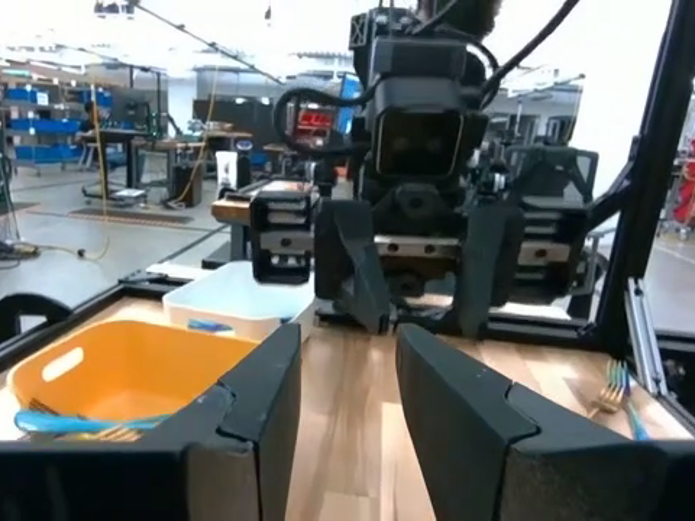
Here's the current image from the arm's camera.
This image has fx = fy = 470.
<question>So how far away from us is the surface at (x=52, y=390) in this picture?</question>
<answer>0.38 meters</answer>
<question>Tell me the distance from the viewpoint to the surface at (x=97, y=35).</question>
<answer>4.78 meters</answer>
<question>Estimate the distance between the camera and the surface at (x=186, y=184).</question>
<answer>5.44 meters</answer>
